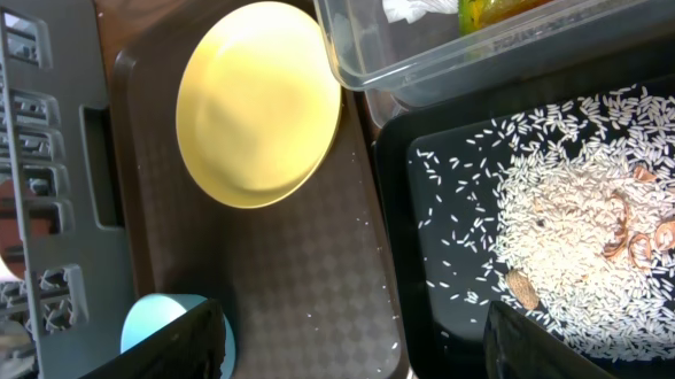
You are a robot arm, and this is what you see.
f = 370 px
In order to align with the black tray at column 449, row 368, should the arm translate left or right? Answer in JSON. -> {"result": "right"}
relative position of the yellow plate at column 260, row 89 wrt fingertips in gripper coords
Report lengths in mm. Answer in JSON. Count right and down and forward as positive. -> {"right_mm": -87, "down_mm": -17, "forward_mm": 289}
What's the vertical misalignment between the gripper heading and the black tray at column 449, row 368, seen in the wrist cam? Report lengths in mm. Answer in JSON. Count down as positive. -> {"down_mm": 155}
